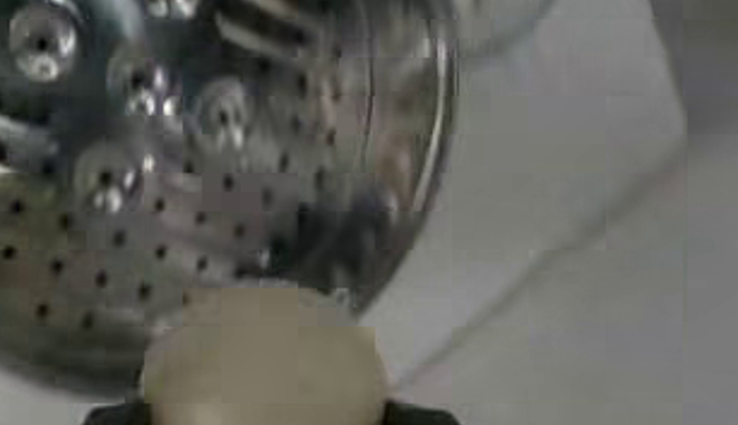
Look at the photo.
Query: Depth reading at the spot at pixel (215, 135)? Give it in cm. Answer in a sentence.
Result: The camera is separated from the spot at pixel (215, 135) by 41.1cm.
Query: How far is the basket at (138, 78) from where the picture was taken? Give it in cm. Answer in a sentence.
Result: In camera coordinates, the basket at (138, 78) has a depth of 38.6cm.
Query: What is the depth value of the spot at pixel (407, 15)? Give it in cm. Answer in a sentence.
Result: The depth of the spot at pixel (407, 15) is 41.3cm.
